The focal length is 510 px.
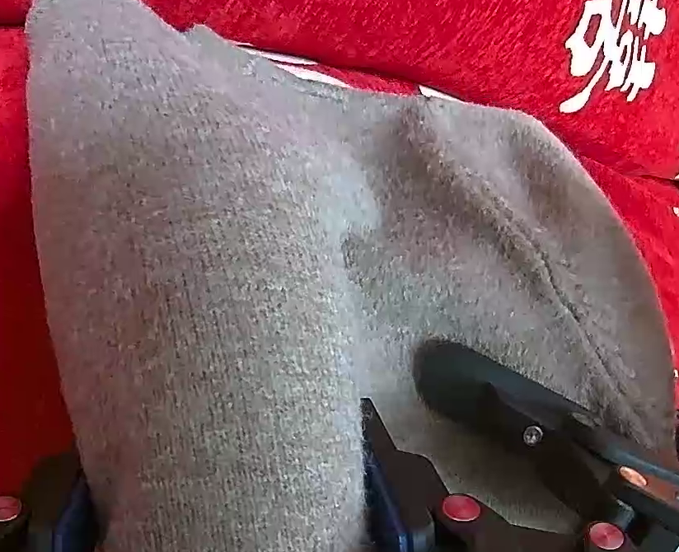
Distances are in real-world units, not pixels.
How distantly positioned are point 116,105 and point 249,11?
18.7cm

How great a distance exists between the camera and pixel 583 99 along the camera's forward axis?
1.327 ft

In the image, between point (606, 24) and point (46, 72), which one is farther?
point (606, 24)

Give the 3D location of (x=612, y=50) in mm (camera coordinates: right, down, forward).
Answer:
(249, -190, 368)

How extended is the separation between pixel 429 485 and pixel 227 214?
0.067 meters

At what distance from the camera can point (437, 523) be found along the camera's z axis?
8.0 centimetres

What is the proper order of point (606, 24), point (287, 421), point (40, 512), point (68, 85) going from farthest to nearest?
point (606, 24)
point (68, 85)
point (287, 421)
point (40, 512)

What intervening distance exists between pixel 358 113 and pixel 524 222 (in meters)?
0.080

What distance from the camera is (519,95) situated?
1.265 feet

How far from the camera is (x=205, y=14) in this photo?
0.826ft

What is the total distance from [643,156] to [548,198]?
0.442m

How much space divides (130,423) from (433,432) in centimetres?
8.3

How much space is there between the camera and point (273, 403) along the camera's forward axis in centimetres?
8.9

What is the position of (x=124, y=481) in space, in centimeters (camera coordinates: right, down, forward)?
(-3.7, 3.7, 8.0)

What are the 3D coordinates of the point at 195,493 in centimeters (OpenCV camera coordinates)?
(-2.3, 3.7, 7.8)

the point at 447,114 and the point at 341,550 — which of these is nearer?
the point at 341,550

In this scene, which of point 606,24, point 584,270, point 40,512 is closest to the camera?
point 40,512

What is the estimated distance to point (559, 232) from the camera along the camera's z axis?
0.589 feet

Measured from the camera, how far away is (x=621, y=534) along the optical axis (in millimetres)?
76

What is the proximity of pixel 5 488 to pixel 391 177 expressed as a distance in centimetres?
16.4

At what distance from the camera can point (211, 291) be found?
0.308 feet

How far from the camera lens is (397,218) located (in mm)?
171
